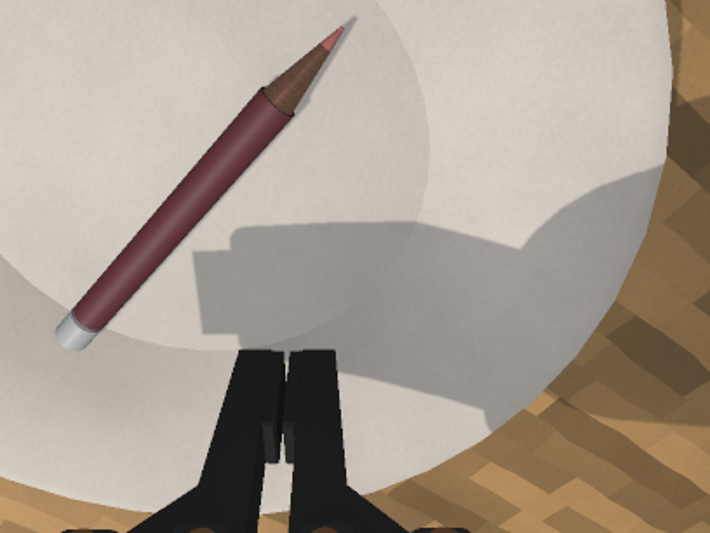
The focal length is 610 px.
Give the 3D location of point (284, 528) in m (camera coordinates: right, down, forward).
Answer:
(-0.021, 0.076, 0.182)

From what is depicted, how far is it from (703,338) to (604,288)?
52 mm

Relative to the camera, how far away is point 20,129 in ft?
0.360

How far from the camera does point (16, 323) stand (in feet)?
0.423

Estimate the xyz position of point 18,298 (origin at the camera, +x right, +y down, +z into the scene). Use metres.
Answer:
(-0.070, 0.007, 0.128)

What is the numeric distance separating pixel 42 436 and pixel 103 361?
0.021m

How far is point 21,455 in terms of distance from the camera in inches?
5.29

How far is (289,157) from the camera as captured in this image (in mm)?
114

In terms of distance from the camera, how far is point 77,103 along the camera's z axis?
0.107 meters

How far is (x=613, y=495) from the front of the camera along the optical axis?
176mm

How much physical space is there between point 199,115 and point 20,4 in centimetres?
3.3

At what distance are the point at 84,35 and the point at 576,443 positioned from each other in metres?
0.148

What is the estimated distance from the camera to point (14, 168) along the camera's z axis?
0.114m

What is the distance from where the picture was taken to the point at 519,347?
12.2 centimetres
